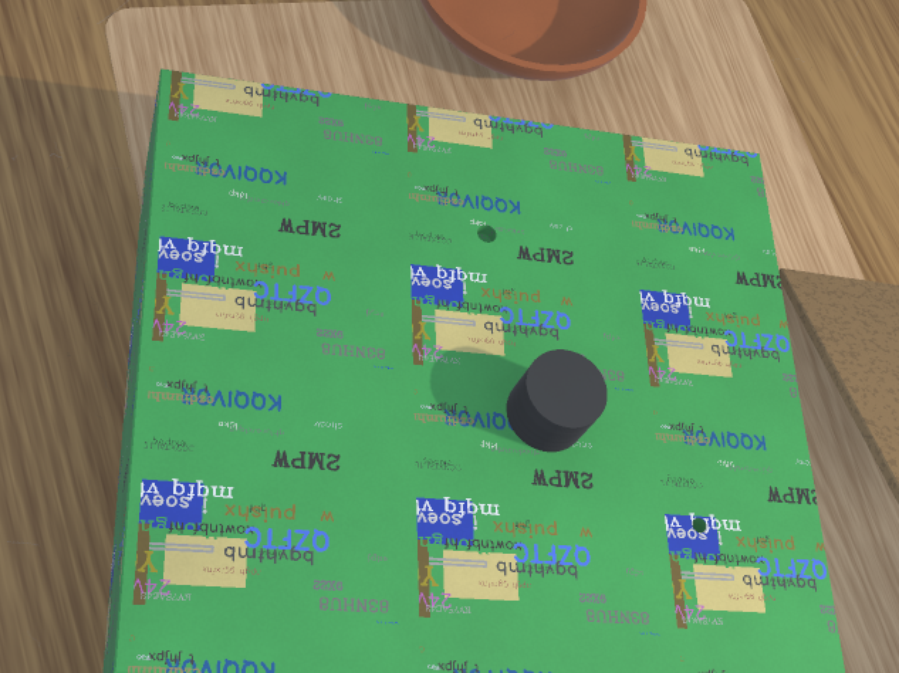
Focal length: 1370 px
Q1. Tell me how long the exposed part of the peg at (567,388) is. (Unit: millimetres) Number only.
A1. 18

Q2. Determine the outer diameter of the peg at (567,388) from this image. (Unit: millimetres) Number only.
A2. 24

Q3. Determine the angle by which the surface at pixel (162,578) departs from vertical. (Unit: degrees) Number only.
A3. 90

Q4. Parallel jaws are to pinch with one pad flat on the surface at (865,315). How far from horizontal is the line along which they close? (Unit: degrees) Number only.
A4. 65

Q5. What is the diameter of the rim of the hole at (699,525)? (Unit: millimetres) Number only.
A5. 4

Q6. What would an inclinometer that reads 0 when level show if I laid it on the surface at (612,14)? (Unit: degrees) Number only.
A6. 54

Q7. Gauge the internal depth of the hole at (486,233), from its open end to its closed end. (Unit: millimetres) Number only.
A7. 5

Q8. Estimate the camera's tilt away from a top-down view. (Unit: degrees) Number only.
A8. 31

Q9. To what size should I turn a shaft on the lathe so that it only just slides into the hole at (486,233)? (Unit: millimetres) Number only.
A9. 6

